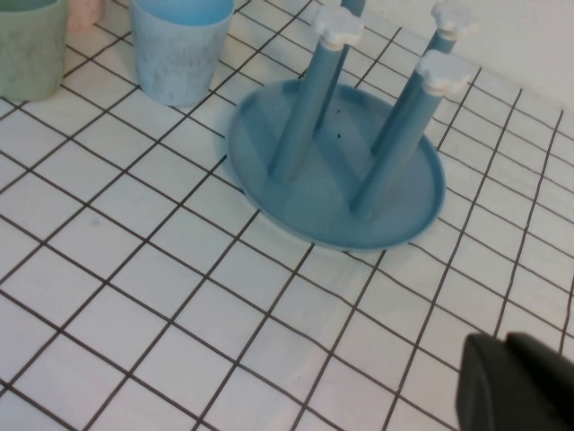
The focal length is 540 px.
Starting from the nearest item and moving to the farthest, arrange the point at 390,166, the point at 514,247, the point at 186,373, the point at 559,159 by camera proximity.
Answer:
the point at 186,373 → the point at 390,166 → the point at 514,247 → the point at 559,159

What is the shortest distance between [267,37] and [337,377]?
1.115 ft

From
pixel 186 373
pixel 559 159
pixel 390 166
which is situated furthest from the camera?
pixel 559 159

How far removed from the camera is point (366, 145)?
1.534ft

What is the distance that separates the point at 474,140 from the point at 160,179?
29.3 centimetres

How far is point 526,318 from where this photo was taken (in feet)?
1.317

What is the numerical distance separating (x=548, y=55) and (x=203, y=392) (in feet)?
1.543

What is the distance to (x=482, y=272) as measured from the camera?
41.7 centimetres

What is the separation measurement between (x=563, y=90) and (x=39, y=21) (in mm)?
490

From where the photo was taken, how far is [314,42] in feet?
1.777

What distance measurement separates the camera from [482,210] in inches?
18.06

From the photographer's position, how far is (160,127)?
42.8 cm

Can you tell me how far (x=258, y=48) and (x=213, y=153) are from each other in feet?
0.485

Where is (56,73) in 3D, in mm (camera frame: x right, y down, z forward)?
(-171, -115, 410)

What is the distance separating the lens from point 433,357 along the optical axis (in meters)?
0.364

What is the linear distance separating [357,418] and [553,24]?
0.425 m

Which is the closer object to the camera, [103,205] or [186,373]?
[186,373]

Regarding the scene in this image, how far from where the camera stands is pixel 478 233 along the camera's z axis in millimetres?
441

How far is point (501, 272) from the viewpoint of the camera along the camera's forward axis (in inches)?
16.59

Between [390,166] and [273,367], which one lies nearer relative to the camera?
[273,367]

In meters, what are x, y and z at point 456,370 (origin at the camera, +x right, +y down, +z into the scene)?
(0.113, 0.095, 0.363)

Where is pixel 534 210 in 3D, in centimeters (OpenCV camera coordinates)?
(21.5, -1.4, 47.3)

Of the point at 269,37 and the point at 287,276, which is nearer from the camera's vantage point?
the point at 287,276
